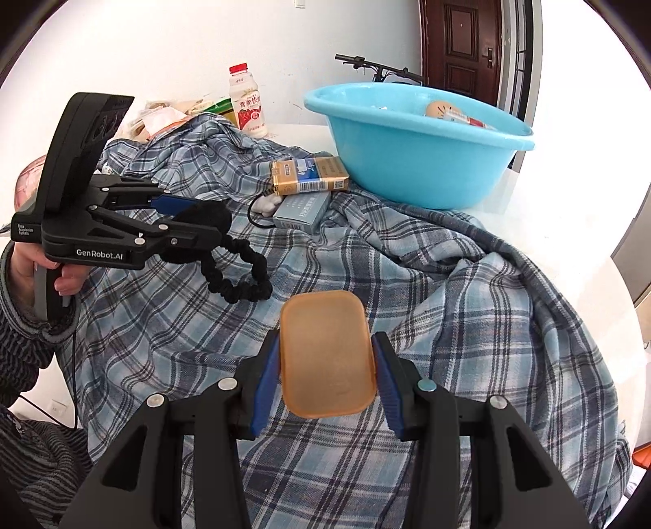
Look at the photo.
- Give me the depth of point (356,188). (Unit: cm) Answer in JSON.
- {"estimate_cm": 29.4}
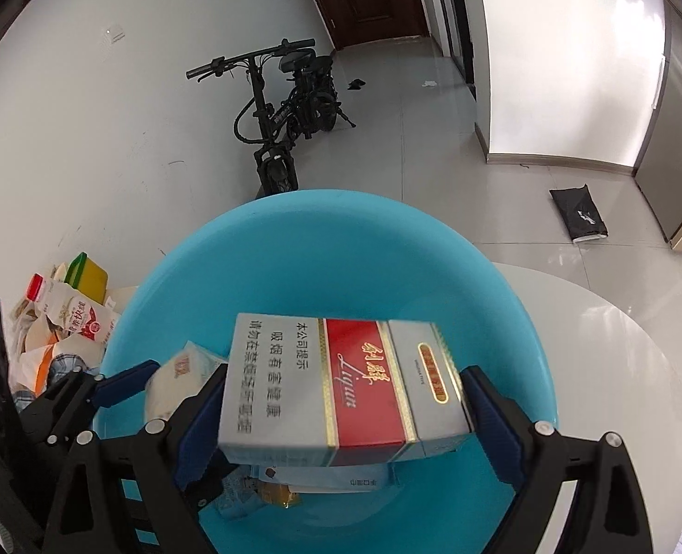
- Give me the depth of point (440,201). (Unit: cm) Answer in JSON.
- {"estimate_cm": 120.5}
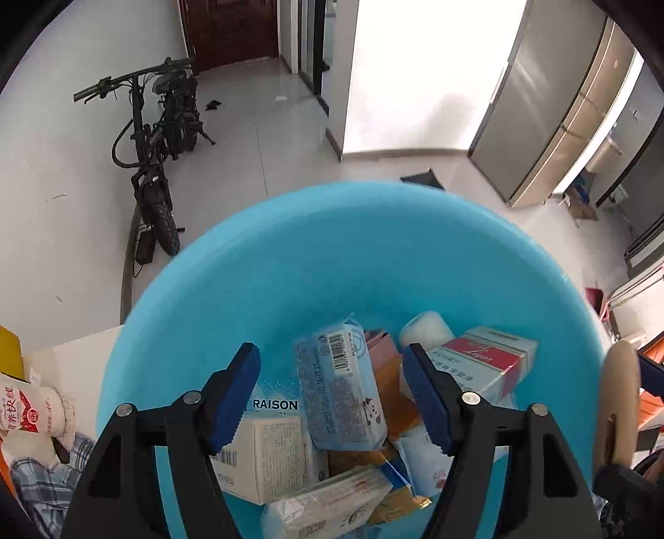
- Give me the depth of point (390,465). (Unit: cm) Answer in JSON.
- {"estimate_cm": 13.1}
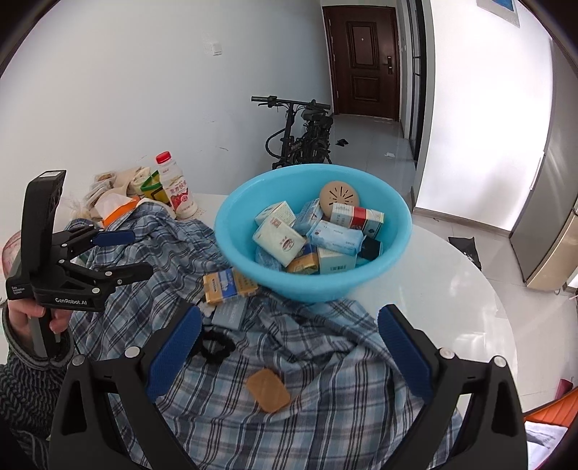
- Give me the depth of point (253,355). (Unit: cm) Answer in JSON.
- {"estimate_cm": 27.9}
